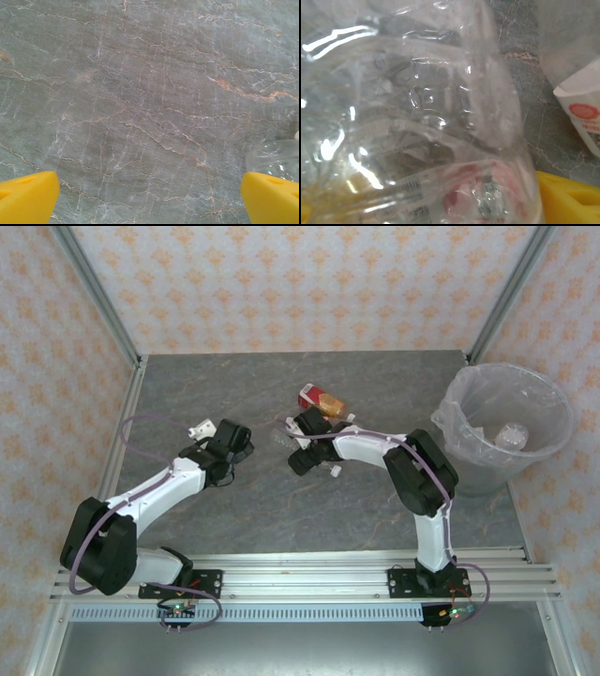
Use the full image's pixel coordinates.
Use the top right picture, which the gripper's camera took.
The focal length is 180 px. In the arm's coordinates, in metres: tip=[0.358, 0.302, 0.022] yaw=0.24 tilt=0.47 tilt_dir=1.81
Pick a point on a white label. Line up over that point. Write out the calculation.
White label: at (581, 109)
Going straight down, the gripper lands at: (453, 179)
Error right in the image ~ 0.048 m
Error up in the image ~ 0.035 m
Image right, in the arm's axes = (cos(yaw), sin(yaw)) = (cos(0.24), sin(0.24)) = (0.971, 0.238)
Image up, in the arm's axes = (-sin(yaw), cos(yaw)) = (-0.238, 0.971)
Move = error right * image right + error up * image up = 0.048 * (0.971, 0.238) + 0.035 * (-0.238, 0.971) = (0.038, 0.045) m
Target = tip + move = (0.358, 0.302) + (0.038, 0.045) = (0.396, 0.347) m
Length of the move = sqrt(0.038**2 + 0.045**2) = 0.059 m
Lined up to begin with (within 0.02 m)? 0.059 >= 0.02, so no
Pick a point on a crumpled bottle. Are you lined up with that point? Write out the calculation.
Crumpled bottle: at (418, 117)
Going straight down, the gripper lands at: (453, 179)
Error right in the image ~ -0.018 m
Error up in the image ~ 0.031 m
Image right, in the arm's axes = (cos(yaw), sin(yaw)) = (cos(0.24), sin(0.24)) = (0.971, 0.238)
Image up, in the arm's axes = (-sin(yaw), cos(yaw)) = (-0.238, 0.971)
Move = error right * image right + error up * image up = -0.018 * (0.971, 0.238) + 0.031 * (-0.238, 0.971) = (-0.025, 0.026) m
Target = tip + move = (0.358, 0.302) + (-0.025, 0.026) = (0.333, 0.328) m
Length of the move = sqrt((-0.025)**2 + 0.026**2) = 0.036 m
Lined up (within 0.02 m)? 0.036 >= 0.02, so no
